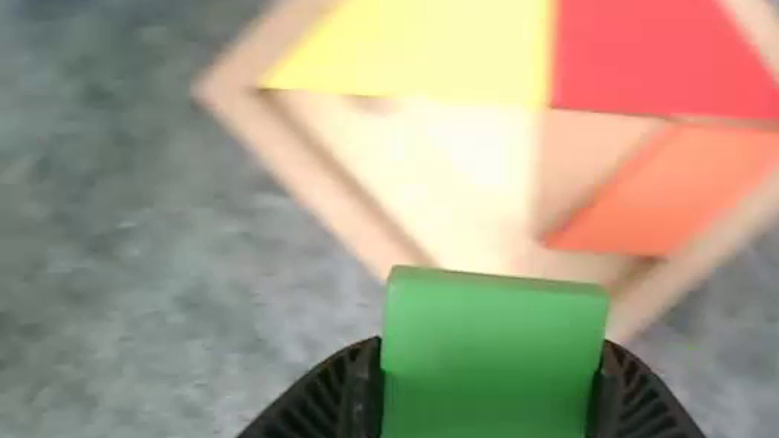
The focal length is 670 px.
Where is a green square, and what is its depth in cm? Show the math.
Position in the image: (490, 358)
Opposite edges: (381, 367), (589, 387)
Size in pixels = sqrt((589 - 381)**2 + (387 - 367)**2) = 209 px
True size ~ 3.7 cm
Distance = focal length * true size / size in pixels = 670 * 3.7 / 209 = 11.9 cm
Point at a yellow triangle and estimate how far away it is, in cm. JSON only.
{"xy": [447, 21], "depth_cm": 17.3}
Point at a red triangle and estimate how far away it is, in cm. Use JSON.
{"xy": [647, 39], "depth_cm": 17.6}
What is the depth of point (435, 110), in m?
0.18
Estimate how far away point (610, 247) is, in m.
0.19
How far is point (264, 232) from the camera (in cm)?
18.9
